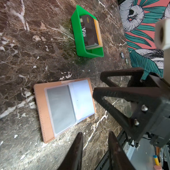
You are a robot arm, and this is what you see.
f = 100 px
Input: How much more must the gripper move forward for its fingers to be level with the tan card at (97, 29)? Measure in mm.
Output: 293
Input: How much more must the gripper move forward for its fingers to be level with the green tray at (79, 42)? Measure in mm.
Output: 218
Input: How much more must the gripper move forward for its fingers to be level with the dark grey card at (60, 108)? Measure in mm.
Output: 99
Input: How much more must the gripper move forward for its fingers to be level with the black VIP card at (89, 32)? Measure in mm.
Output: 251
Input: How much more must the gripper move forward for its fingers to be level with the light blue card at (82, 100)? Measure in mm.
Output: 145
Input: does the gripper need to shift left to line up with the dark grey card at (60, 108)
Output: yes
